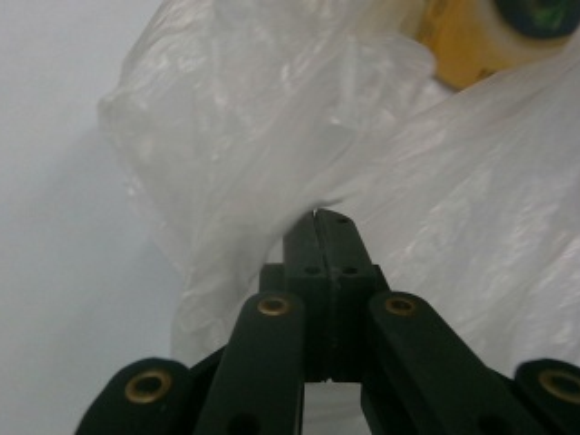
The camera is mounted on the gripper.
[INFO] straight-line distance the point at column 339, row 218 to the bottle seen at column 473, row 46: 0.106 metres
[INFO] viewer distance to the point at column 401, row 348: 0.061 metres
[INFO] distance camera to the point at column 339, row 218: 0.111 metres
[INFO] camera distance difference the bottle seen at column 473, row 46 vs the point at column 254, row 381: 0.107 metres
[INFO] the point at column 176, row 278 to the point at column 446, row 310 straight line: 0.104 metres
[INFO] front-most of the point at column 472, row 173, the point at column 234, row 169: the point at column 234, row 169
